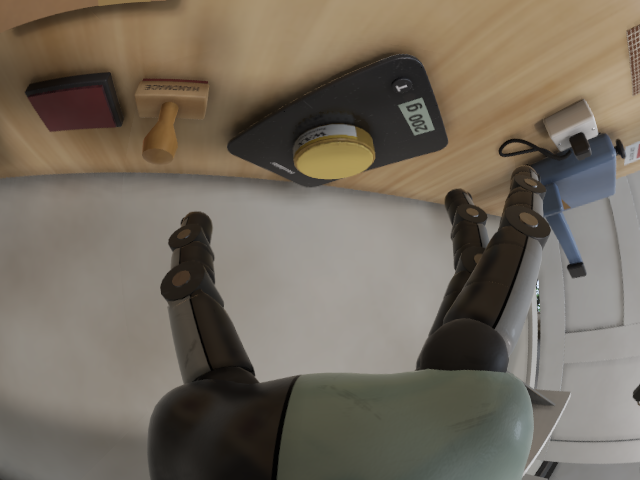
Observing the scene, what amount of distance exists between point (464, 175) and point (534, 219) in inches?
15.97

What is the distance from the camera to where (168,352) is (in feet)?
0.907

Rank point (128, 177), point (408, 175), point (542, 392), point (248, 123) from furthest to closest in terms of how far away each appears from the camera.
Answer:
point (542, 392) > point (408, 175) > point (128, 177) > point (248, 123)

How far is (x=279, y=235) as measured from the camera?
38.0cm

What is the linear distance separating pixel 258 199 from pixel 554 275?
3.596 feet

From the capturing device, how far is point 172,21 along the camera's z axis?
0.107m

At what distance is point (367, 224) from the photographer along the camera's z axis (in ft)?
1.492

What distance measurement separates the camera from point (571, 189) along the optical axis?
0.316 meters

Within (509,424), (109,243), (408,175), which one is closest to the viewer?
(509,424)

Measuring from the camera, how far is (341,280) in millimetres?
409

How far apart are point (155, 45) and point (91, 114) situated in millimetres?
99

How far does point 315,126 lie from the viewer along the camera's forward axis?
235 mm

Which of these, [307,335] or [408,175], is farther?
[408,175]

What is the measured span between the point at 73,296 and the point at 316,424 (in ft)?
1.307

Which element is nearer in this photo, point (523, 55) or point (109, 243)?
point (523, 55)

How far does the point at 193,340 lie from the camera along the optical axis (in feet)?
0.219

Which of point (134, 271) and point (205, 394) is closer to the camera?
point (205, 394)

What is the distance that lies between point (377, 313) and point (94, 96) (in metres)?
0.485

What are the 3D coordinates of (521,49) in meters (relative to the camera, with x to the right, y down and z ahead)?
(0.174, -0.165, 0.126)

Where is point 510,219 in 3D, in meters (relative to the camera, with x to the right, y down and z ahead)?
(0.058, -0.006, 0.062)

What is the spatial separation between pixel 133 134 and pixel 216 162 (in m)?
0.122

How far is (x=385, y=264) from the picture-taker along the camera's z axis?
454mm

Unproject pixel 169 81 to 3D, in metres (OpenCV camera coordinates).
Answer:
(-0.125, -0.132, 0.158)
